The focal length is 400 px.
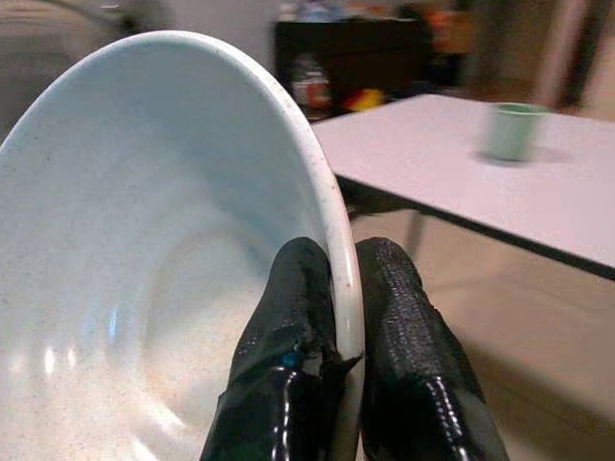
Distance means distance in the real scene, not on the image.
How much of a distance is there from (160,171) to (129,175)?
12mm

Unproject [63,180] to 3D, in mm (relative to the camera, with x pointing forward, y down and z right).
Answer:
(141, -17, -85)

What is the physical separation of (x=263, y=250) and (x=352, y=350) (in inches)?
2.34

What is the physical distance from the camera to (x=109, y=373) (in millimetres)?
143

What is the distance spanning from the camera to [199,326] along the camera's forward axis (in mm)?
132

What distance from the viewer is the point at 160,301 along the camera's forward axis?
141 mm

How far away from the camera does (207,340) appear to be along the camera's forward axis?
130 mm

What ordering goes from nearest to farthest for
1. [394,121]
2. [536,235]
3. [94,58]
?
[94,58]
[536,235]
[394,121]

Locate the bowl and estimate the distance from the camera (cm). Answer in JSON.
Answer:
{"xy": [157, 250], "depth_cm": 14.2}

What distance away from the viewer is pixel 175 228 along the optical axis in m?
0.139

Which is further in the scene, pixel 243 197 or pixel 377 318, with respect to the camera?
pixel 243 197

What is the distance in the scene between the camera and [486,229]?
0.427m

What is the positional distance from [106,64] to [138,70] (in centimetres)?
1.0

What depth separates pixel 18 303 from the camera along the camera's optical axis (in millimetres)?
145

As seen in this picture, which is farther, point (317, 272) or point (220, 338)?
point (220, 338)

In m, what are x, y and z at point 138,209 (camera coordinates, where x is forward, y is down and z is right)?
(0.142, -0.007, -0.059)

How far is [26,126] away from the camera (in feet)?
0.437

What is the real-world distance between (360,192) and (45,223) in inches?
15.93
